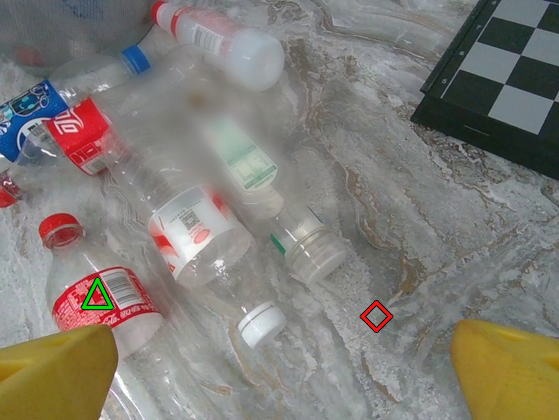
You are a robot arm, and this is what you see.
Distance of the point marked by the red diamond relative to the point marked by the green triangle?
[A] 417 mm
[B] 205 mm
B
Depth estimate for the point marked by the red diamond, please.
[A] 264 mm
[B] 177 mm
A
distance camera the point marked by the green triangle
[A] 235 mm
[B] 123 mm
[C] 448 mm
A
